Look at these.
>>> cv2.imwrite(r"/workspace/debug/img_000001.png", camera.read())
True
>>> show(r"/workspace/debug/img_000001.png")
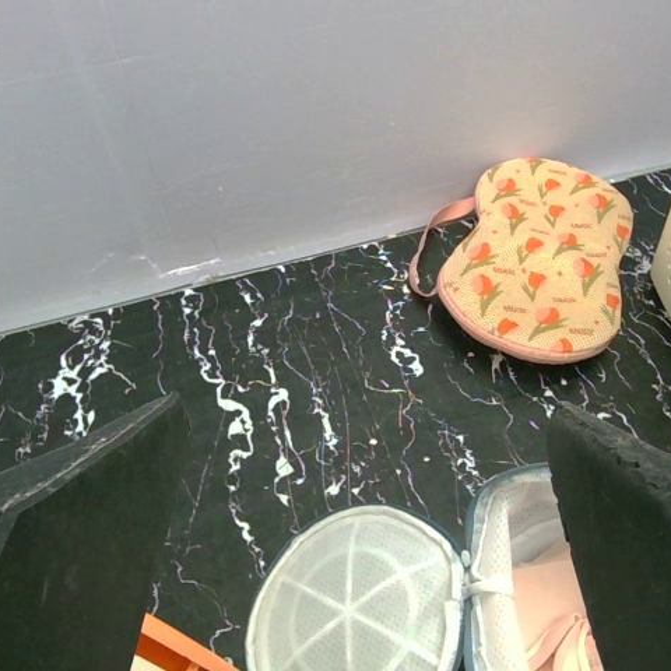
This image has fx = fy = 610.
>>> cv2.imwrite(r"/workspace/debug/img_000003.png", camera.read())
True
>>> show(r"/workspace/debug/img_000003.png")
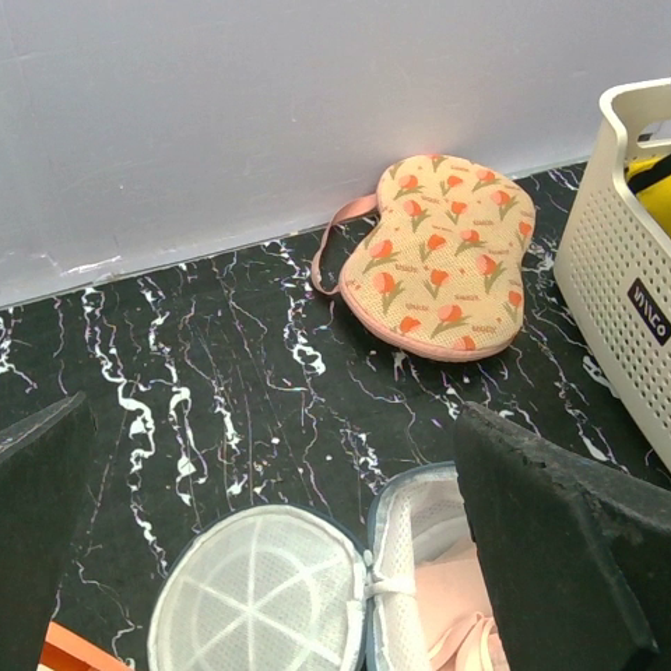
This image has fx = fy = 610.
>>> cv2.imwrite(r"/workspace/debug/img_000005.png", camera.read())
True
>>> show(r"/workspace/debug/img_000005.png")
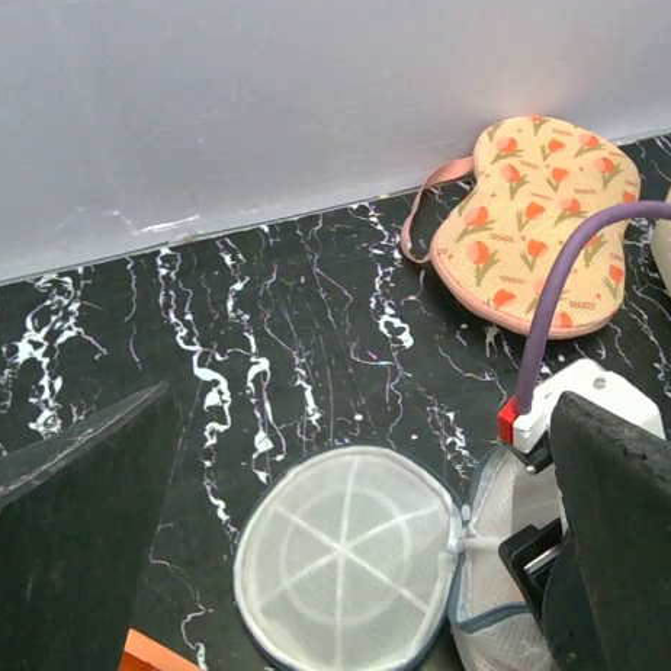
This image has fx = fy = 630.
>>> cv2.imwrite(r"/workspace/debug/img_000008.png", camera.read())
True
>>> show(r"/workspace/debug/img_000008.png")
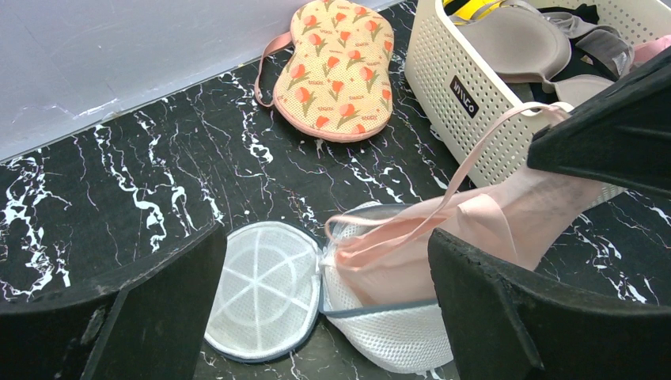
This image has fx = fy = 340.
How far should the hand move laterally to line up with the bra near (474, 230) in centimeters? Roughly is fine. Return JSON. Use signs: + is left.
{"left_cm": -8}
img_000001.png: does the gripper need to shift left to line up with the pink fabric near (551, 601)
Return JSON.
{"answer": false}
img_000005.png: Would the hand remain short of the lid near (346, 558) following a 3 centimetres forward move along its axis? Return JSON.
{"answer": true}
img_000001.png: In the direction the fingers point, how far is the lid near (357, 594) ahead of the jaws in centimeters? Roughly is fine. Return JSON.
{"answer_cm": 5}
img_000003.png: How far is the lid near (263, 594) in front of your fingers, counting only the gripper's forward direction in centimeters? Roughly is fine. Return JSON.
{"answer_cm": 5}
